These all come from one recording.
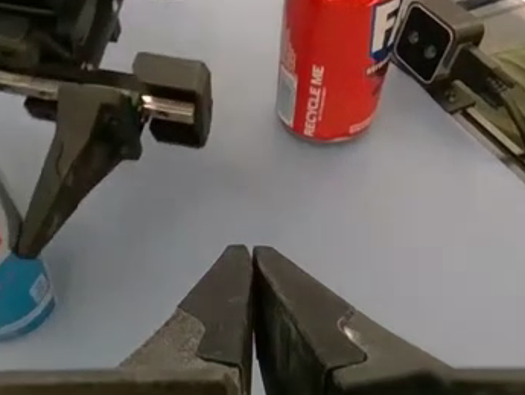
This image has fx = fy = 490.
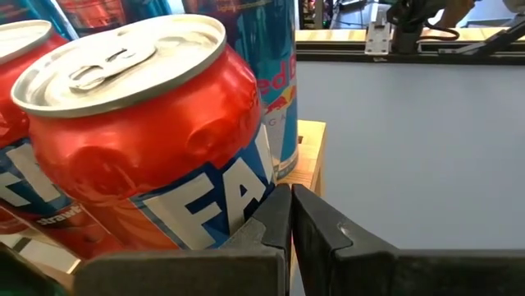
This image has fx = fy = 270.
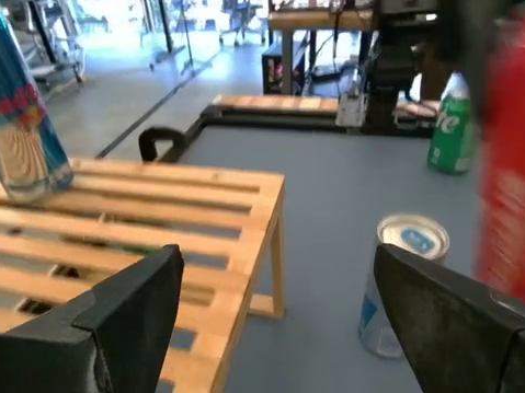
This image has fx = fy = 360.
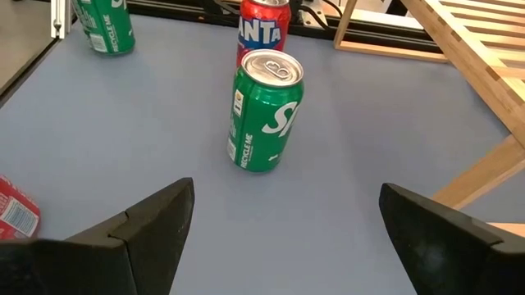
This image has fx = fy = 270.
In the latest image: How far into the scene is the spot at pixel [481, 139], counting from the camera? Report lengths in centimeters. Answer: Looks like 41.4 centimetres.
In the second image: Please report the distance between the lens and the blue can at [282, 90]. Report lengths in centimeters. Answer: That's 13.7 centimetres.
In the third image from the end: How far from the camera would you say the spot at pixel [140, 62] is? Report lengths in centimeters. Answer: Close to 7.3 centimetres.
